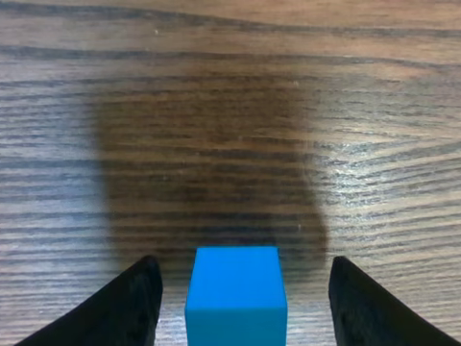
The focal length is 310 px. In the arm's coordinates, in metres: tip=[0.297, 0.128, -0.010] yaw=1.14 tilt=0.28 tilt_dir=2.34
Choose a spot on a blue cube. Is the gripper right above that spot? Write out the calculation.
Blue cube: pixel (236, 301)
Spot straight below the gripper: (250, 269)
Offset right in the image ≈ -0.004 m
Offset up in the image ≈ 0.005 m (measured parallel to the ground, though from here the point appears below the landing spot)
Image right, in the arm's axes = (cos(yaw), sin(yaw)) = (cos(1.14), sin(1.14)) = (0.418, 0.909)
Image up, in the arm's axes = (-sin(yaw), cos(yaw)) = (-0.909, 0.418)
Move = offset right × image right + offset up × image up = -0.004 × (0.418, 0.909) + 0.005 × (-0.909, 0.418) = (-0.006, -0.002) m
New position = tip + move = (0.297, 0.128) + (-0.006, -0.002) = (0.291, 0.126) m
Length of the move = √((-0.006)² + (-0.002)²) = 0.006 m
Lined up (within 0.02 m)? 0.006 < 0.02, so yes
